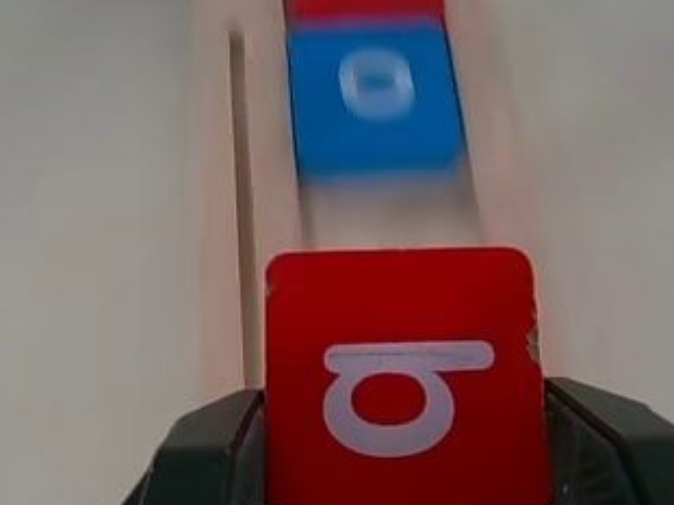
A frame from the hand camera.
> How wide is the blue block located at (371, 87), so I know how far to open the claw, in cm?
3.0
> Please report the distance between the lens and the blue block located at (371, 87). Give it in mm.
158
